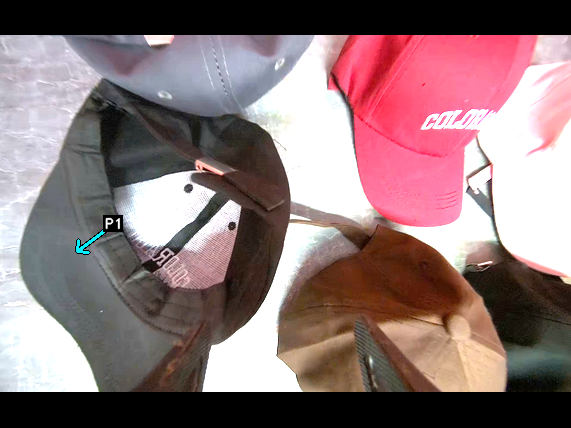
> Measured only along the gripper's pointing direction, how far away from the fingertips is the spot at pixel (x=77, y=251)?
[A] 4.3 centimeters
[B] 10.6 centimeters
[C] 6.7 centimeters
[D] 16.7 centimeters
C
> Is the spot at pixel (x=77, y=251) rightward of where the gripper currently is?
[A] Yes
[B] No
B
